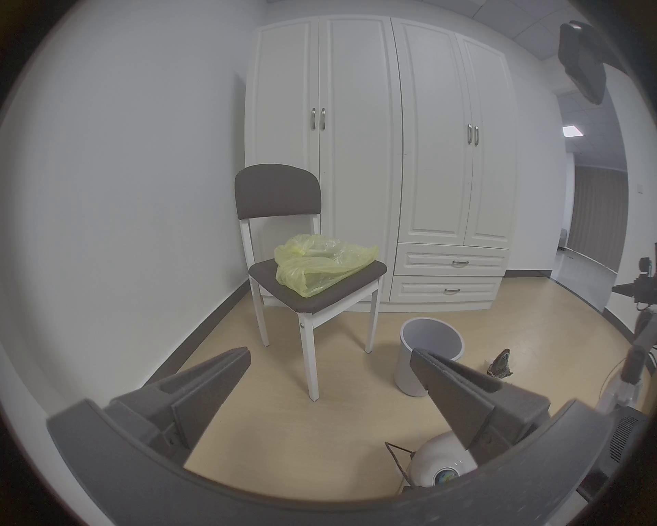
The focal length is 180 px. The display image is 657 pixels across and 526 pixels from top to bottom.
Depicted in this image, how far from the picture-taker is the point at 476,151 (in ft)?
2.152

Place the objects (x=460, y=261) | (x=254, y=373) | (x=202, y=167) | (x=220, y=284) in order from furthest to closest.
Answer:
(x=220, y=284) → (x=460, y=261) → (x=202, y=167) → (x=254, y=373)

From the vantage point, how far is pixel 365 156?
2.457 ft

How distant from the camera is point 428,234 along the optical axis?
0.848m

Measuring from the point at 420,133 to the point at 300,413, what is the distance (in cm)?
127.9

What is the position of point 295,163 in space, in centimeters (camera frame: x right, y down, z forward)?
(-16.2, -48.7, 79.0)

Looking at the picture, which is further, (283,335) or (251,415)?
(283,335)

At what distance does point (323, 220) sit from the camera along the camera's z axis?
0.881 meters

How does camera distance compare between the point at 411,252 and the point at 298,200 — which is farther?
the point at 411,252

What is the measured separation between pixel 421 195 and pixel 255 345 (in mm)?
1110

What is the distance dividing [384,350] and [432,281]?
1.602 ft

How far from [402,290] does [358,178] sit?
2.147 feet

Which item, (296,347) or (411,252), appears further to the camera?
(411,252)

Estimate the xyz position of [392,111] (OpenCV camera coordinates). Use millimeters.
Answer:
(304, -720, 650)

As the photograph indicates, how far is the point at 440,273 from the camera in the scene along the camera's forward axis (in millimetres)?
909

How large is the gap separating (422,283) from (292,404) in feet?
2.904

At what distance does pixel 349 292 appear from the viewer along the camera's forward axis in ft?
1.529

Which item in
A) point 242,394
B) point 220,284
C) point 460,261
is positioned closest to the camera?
point 242,394

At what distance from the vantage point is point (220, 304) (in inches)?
37.65

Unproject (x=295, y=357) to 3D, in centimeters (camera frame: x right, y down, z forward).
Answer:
(-15.0, 42.5, 73.9)

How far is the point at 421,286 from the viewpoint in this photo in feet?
3.139

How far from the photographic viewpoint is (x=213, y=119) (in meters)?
0.697

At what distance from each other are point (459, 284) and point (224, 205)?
4.966 ft
